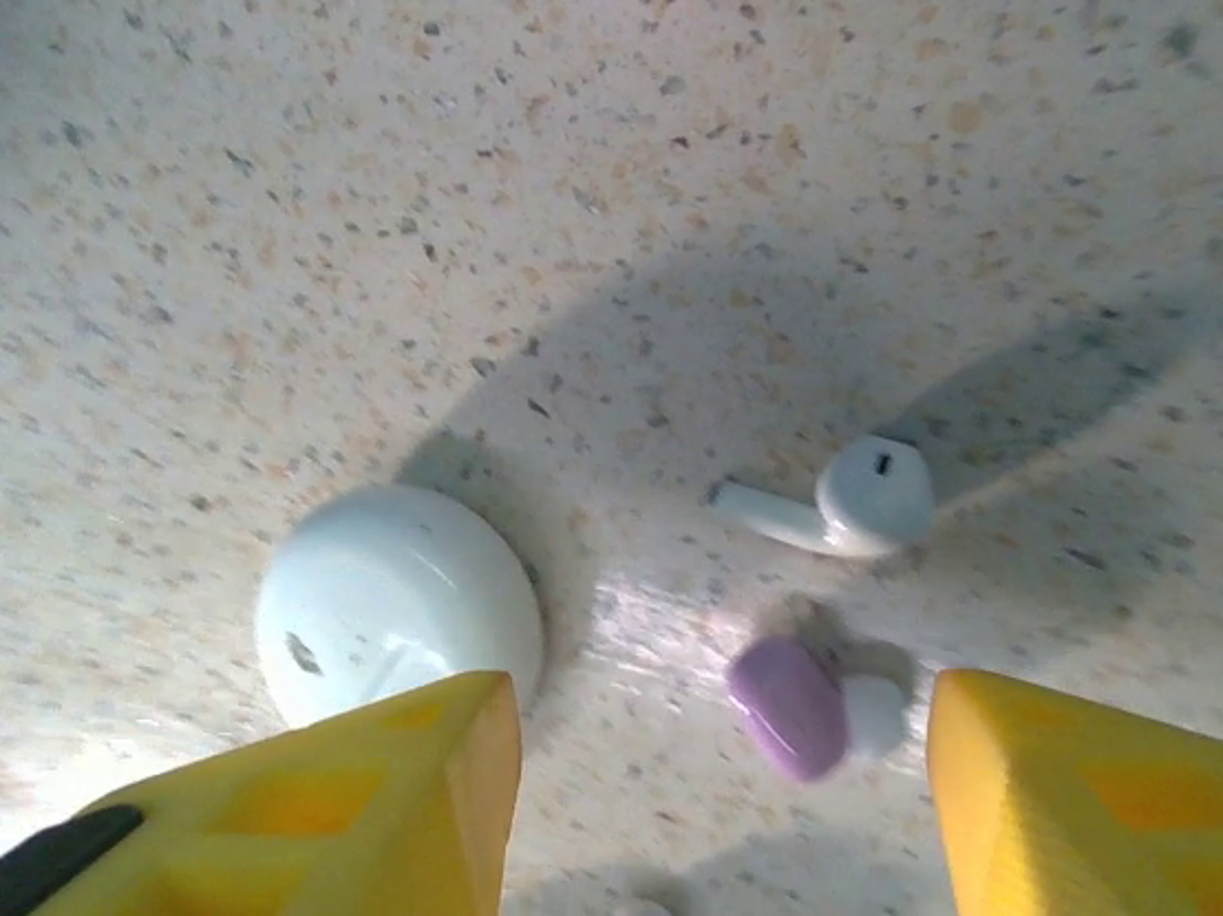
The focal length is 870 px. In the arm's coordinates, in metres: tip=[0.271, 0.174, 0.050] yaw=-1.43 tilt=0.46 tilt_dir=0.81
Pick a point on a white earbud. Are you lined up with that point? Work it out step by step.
White earbud: at (839, 502)
Spot straight below the gripper: (801, 591)
Gap right in the picture ≈ 0.007 m
Gap up in the picture ≈ 0.016 m
Picture right, in the arm's axes = (cos(yaw), sin(yaw)) = (cos(-1.43), sin(-1.43)) = (0.140, -0.990)
Picture up, in the arm's axes = (-sin(yaw), cos(yaw)) = (0.990, 0.140)
Move = gap right · picture right + gap up · picture up = 0.007 · (0.140, -0.990) + 0.016 · (0.990, 0.140) = (0.017, -0.005) m
Goal = tip + move = (0.271, 0.174) + (0.017, -0.005) = (0.288, 0.169) m
Length of the move = √(0.017² + (-0.005)²) = 0.018 m
Lined up (within 0.02 m)? 0.018 < 0.02, so yes
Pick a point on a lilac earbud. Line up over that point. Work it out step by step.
Lilac earbud: at (789, 709)
Spot straight below the gripper: (801, 591)
Gap right in the picture ≈ 0.000 m
Gap up in the picture ≈ -0.014 m
Picture right, in the arm's axes = (cos(yaw), sin(yaw)) = (cos(-1.43), sin(-1.43)) = (0.140, -0.990)
Picture up, in the arm's axes = (-sin(yaw), cos(yaw)) = (0.990, 0.140)
Move = gap right · picture right + gap up · picture up = 0.000 · (0.140, -0.990) + (-0.014) · (0.990, 0.140) = (-0.014, -0.002) m
Goal = tip + move = (0.271, 0.174) + (-0.014, -0.002) = (0.257, 0.172) m
Length of the move = √((-0.014)² + (-0.002)²) = 0.014 m
Lined up before moving (within 0.02 m)? 0.014 < 0.02, so yes
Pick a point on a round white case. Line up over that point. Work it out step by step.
Round white case: at (400, 605)
Spot straight below the gripper: (801, 591)
Gap right in the picture ≈ -0.058 m
Gap up in the picture ≈ -0.001 m
Picture right, in the arm's axes = (cos(yaw), sin(yaw)) = (cos(-1.43), sin(-1.43)) = (0.140, -0.990)
Picture up, in the arm's axes = (-sin(yaw), cos(yaw)) = (0.990, 0.140)
Move = gap right · picture right + gap up · picture up = -0.058 · (0.140, -0.990) + (-0.001) · (0.990, 0.140) = (-0.009, 0.057) m
Goal = tip + move = (0.271, 0.174) + (-0.009, 0.057) = (0.262, 0.231) m
Length of the move = √((-0.009)² + 0.057²) = 0.058 m
Lined up before moving (within 0.02 m)? 0.058 ≥ 0.02, so no
